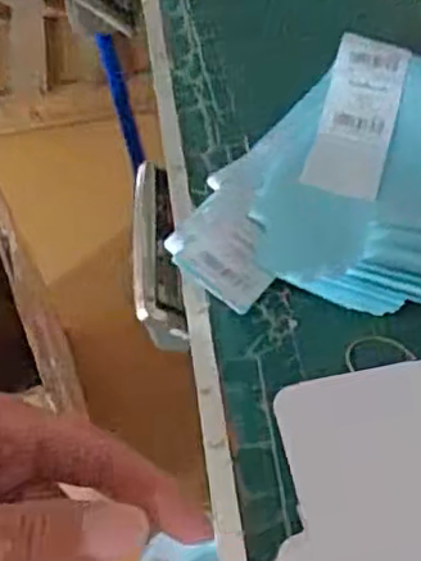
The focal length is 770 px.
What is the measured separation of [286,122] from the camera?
865 millimetres

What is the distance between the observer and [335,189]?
82.0 centimetres

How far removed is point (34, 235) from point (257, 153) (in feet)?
4.445

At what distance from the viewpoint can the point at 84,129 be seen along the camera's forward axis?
1.994 metres

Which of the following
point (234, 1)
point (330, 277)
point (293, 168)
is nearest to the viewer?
point (330, 277)

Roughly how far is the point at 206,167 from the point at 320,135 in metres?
0.132

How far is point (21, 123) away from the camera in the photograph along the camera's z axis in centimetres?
200.6

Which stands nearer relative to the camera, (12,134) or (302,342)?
(302,342)

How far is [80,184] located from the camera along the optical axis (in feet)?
6.750

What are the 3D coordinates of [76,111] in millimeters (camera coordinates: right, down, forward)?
(-328, -420, 1964)

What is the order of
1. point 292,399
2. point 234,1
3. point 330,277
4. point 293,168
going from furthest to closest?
point 234,1
point 293,168
point 330,277
point 292,399

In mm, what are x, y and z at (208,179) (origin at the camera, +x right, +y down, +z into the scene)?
(-1, -108, 824)

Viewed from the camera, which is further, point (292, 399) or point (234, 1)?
point (234, 1)

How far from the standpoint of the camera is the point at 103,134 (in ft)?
6.546

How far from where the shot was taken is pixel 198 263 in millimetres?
728

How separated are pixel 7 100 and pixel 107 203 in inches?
13.69

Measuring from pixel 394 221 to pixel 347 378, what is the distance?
0.999ft

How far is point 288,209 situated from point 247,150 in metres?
0.094

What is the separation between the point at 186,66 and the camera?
96.9 centimetres

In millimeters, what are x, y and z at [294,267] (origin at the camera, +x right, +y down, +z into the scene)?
(81, -12, 731)

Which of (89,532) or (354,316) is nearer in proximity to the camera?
(89,532)

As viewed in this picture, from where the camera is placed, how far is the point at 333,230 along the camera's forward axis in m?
0.759

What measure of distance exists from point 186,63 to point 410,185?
33.8 centimetres
